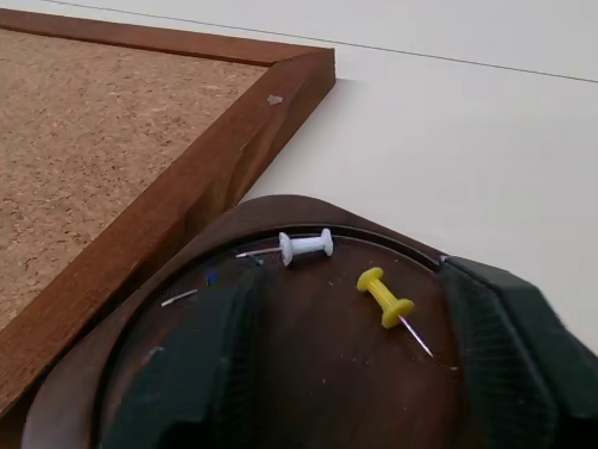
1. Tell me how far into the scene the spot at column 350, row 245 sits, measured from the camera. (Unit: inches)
approx. 4.4 in
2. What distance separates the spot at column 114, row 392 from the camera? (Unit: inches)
approx. 3.3 in
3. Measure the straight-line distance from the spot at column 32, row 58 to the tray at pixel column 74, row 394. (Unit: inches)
approx. 7.5 in
